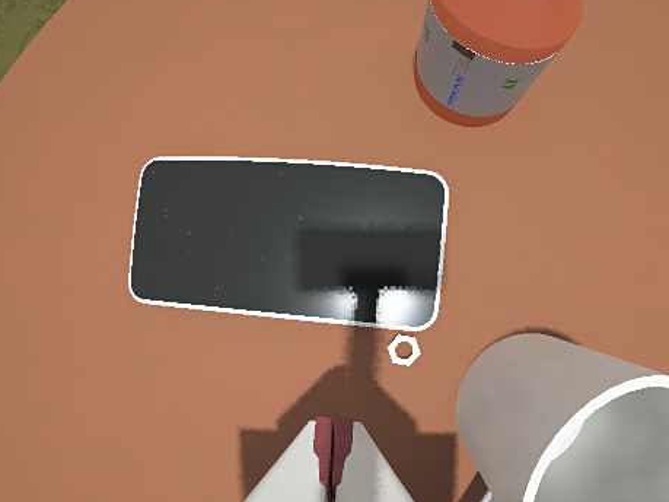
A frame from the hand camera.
So if I just push forward from here, do I pass within 2 centimetres of the nut? Yes or no? no
So if I just push forward from here, do I pass within 5 centimetres of the phone? Yes or no? yes
So if I just push forward from here, do I pass within 2 centimetres of the spot at pixel (325, 170)? Yes or no? no
How far should the end effector advance along its axis to be level with the bottle? Roughly is fine. Say it as you would aloud. six centimetres
How far should I advance the hand so its fingertips are level with the nut? Roughly is fine. Say it as you would aloud. six centimetres
Gripper needs to go left or right to reach the mug near (599, 473)? right
How far in front of the end effector tip, along its axis, is the phone? Roughly is fine. Say it as you would aloud. nine centimetres
